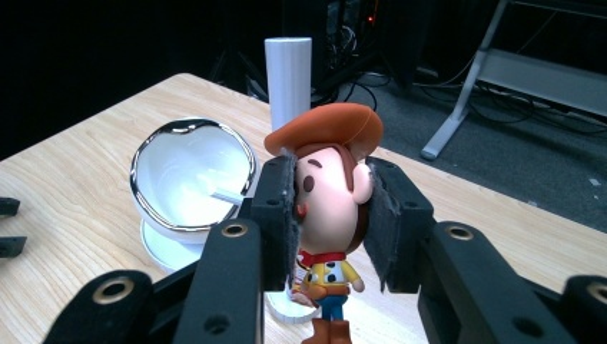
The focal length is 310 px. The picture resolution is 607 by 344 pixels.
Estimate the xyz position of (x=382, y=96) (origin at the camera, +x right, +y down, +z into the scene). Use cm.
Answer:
(46.0, -43.0, 178.7)

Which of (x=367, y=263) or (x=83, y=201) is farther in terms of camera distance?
(x=83, y=201)

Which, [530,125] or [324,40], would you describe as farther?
[530,125]

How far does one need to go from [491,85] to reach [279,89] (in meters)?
1.985

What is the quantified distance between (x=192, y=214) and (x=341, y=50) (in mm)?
1591

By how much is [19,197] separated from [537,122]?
6.636 feet

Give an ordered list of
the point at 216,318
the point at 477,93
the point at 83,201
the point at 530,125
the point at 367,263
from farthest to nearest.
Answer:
1. the point at 477,93
2. the point at 530,125
3. the point at 83,201
4. the point at 367,263
5. the point at 216,318

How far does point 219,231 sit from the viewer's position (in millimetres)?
71

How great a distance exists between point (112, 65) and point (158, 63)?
17.7 centimetres

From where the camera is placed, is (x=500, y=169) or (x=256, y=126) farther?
(x=500, y=169)

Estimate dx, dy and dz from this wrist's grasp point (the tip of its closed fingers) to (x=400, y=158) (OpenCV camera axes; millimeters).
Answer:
(136, -26, 353)

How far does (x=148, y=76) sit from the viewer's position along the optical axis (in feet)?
3.795

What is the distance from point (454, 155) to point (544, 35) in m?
0.681

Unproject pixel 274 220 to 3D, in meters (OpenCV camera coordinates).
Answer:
(-0.007, 0.012, 0.076)

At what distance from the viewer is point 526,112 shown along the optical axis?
1674 millimetres

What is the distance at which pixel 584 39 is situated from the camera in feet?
4.413

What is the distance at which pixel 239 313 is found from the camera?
5.0 centimetres

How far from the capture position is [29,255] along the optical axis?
0.355m

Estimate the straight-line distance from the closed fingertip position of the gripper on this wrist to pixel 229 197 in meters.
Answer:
0.107

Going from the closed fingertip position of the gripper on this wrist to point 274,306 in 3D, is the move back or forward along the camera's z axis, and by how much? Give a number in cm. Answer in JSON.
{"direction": "forward", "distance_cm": 18.4}

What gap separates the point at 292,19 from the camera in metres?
1.357

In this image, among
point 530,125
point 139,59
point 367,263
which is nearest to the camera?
point 367,263

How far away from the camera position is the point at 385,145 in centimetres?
148.2

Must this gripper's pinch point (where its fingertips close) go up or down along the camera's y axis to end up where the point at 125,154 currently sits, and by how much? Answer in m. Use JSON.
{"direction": "up", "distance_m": 0.034}

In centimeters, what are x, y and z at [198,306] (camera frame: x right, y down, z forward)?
(-1.7, 2.2, 5.1)

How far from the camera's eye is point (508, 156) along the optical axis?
1423mm

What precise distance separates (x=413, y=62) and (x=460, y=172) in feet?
1.875
